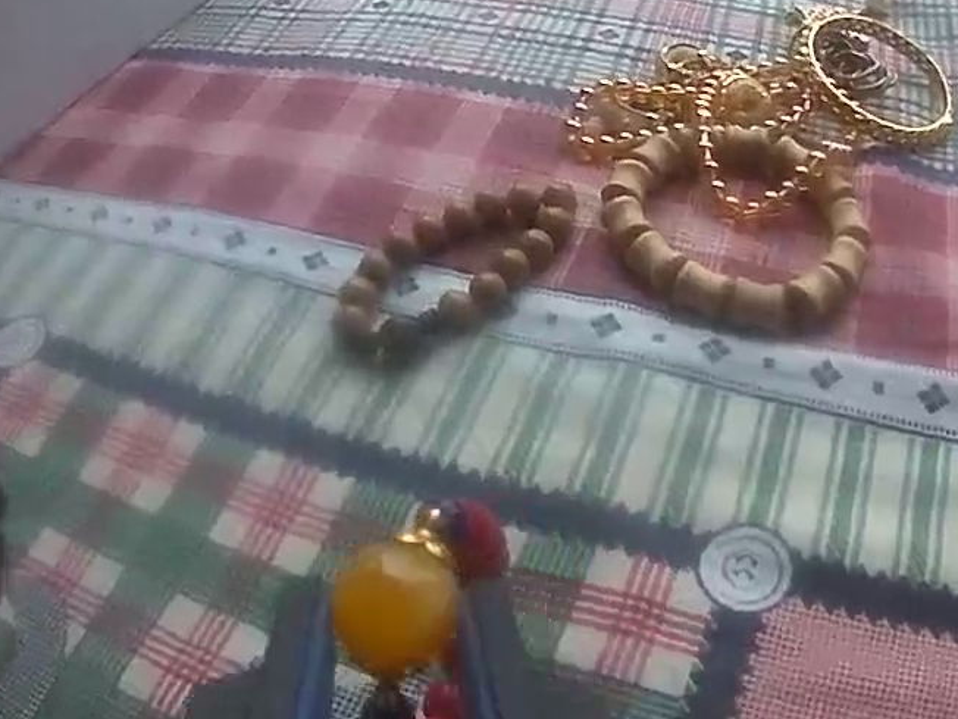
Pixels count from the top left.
The real-world width of the yellow bead @ 393,594 is close to 16 mm.
The yellow bead @ 393,594 sits 110 mm from the camera.
